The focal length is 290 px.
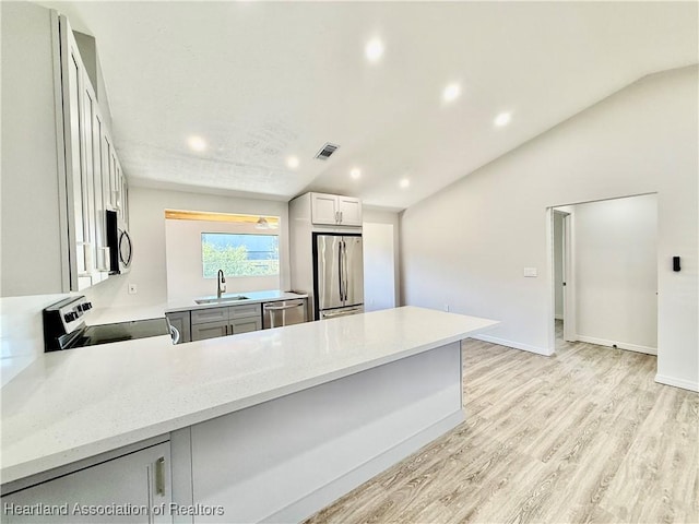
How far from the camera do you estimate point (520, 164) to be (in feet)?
13.4

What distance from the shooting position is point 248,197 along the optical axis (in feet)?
13.5

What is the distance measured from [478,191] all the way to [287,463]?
14.4ft

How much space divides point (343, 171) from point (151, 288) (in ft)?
8.94

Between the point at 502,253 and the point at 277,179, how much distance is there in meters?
3.33

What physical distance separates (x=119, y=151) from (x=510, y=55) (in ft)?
11.5

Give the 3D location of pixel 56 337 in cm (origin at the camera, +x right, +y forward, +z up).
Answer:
(-161, 161, -42)

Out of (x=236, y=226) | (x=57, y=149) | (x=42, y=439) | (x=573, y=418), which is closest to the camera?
(x=42, y=439)

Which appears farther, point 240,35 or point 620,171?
point 620,171

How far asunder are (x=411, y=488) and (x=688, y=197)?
3.74 meters

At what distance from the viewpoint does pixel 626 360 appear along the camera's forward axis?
147 inches

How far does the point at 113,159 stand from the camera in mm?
2041

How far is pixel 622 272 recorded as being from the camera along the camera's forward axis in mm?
4152

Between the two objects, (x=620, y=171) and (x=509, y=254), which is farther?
(x=509, y=254)

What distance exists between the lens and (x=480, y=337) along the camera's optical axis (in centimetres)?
469

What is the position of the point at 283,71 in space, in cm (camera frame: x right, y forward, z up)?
(-48, 214, 139)

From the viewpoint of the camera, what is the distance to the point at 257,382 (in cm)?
117

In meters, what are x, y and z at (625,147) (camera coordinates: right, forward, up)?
(3.06, 3.26, 1.27)

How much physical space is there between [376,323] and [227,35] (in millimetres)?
2106

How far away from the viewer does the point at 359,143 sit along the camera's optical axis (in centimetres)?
323

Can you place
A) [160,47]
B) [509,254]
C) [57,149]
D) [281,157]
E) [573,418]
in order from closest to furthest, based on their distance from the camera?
[57,149]
[160,47]
[573,418]
[281,157]
[509,254]

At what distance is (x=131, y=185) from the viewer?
10.9 ft

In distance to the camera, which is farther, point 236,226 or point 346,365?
point 236,226
